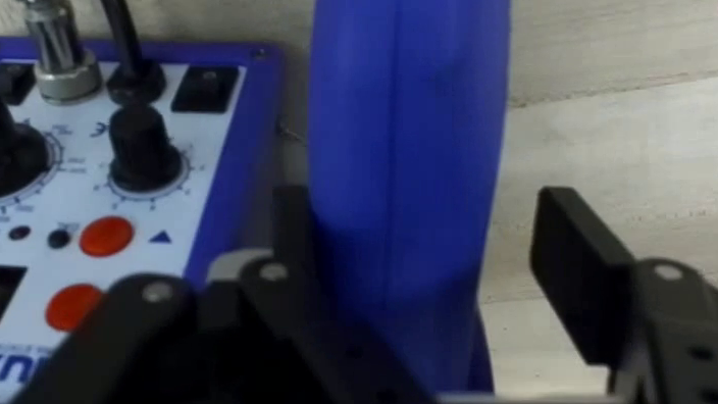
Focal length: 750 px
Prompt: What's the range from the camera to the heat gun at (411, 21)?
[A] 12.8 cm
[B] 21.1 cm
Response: A

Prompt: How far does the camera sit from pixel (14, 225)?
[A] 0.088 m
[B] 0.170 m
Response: B

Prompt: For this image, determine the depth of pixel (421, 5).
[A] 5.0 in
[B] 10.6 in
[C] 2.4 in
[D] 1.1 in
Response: A

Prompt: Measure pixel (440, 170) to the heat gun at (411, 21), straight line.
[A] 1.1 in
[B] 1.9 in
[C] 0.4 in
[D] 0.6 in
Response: A

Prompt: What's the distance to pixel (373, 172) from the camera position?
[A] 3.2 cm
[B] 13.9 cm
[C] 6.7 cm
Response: B

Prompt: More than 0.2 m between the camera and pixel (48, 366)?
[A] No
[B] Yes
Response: A

